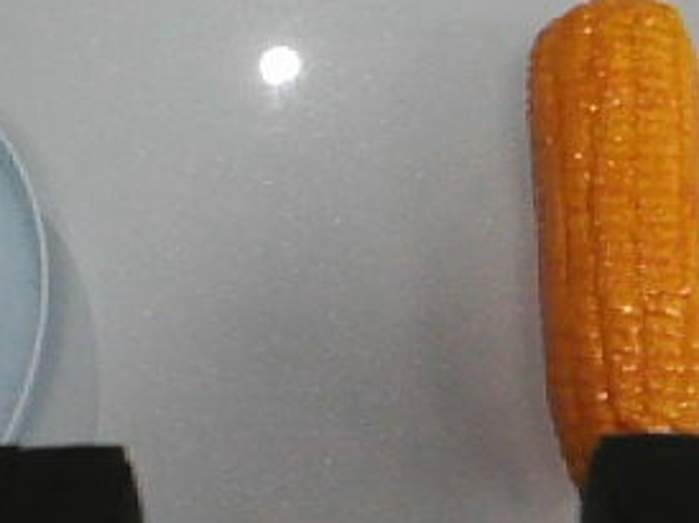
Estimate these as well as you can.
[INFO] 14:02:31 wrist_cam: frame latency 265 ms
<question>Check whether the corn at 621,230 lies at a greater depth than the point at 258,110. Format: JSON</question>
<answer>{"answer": false}</answer>
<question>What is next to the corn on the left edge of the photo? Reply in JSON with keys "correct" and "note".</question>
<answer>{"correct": false, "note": "The corn is at the right edge of the photo, not the left."}</answer>
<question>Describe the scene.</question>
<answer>A shiny orange-yellow corn cob lies on a glossy grey surface at the right, and part of a light blue round dish shows at the left. A bright light reflects off the surface near the top. Two black gripper tips show in the bottom corners.</answer>
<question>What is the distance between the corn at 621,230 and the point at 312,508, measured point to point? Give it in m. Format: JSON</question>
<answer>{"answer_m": 0.107}</answer>
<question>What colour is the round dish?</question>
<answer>Light blue</answer>
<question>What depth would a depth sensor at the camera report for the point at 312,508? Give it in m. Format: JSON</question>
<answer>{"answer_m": 0.330}</answer>
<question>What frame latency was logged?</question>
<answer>The logged frame latency was 265 ms.</answer>
